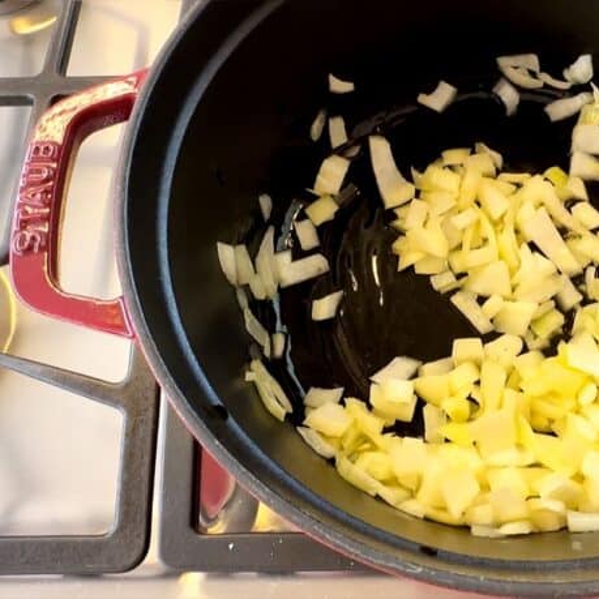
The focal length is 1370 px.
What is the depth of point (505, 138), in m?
0.606
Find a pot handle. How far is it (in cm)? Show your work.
Pixel: (50, 202)
Edge pixels: (50, 315), (78, 93)
Apparent span = sqrt((78 - 50)^2 + (315 - 93)^2) = 224 px
Physical span ≈ 7.6 cm
Distance from the camera = focal length * physical span / apparent span = 1370 * 7.6 / 224 = 46.5 cm
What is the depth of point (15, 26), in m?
0.586
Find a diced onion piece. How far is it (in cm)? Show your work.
Pixel: (388, 174)
Edge pixels: (372, 136), (401, 204)
Apparent span = sqrt((401 - 372)^2 + (204 - 136)^2) = 74 px
Physical span ≈ 3.2 cm
Distance from the camera = focal length * physical span / apparent span = 1370 * 3.2 / 74 = 59.2 cm
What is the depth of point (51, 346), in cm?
52.1
